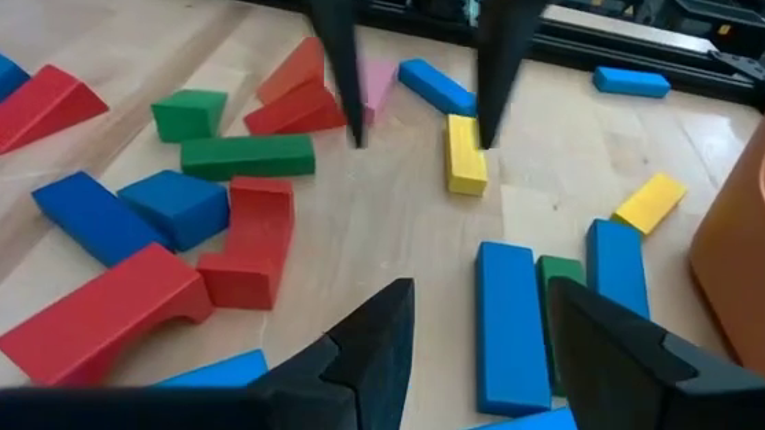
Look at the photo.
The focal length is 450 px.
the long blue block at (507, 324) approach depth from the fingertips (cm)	8.6
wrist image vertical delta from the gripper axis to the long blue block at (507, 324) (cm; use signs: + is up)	-6.6
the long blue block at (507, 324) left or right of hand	right
